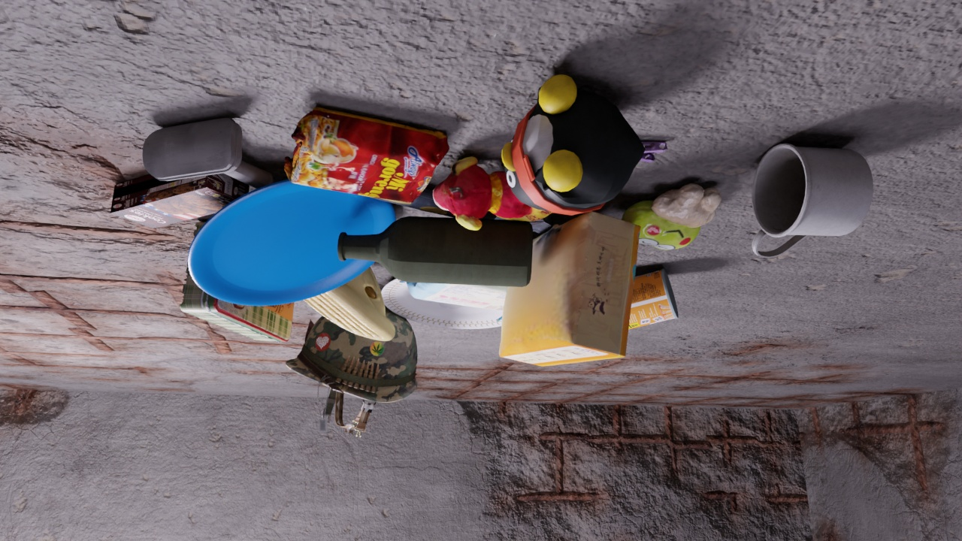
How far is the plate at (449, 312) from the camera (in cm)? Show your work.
Edges: (381, 292), (498, 327)
Actual size ≈ 19.5 cm
Apparent size = sqrt((498 - 381)^2 + (327 - 292)^2) = 122 px
Focal length ≈ 690 px
Depth = focal length * actual size / apparent size = 690 * 19.5 / 122 = 110.3 cm
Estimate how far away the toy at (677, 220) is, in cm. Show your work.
Edges: (639, 233), (720, 202)
Actual size ≈ 9.4 cm
Apparent size = sqrt((720 - 639)^2 + (233 - 202)^2) = 87 px
Depth = focal length * actual size / apparent size = 690 * 9.4 / 87 = 74.6 cm
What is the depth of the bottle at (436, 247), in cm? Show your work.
Edges: (337, 245), (532, 255)
Actual size ≈ 21.0 cm
Apparent size = sqrt((532 - 337)^2 + (255 - 245)^2) = 195 px
Depth = focal length * actual size / apparent size = 690 * 21.0 / 195 = 74.3 cm
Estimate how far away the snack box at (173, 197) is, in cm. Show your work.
Edges: (113, 188), (253, 188)
Actual size ≈ 14.2 cm
Apparent size = 253 - 113 = 140 px
Depth = focal length * actual size / apparent size = 690 * 14.2 / 140 = 70.0 cm
